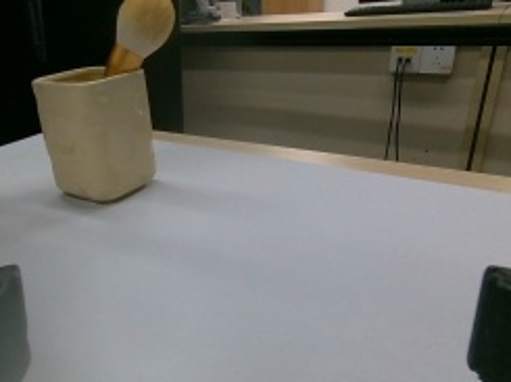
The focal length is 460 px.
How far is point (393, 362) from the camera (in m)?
0.220
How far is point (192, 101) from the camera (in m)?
1.776
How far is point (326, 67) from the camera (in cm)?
145.0
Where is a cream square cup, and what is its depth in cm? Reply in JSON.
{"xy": [94, 111], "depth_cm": 37.7}
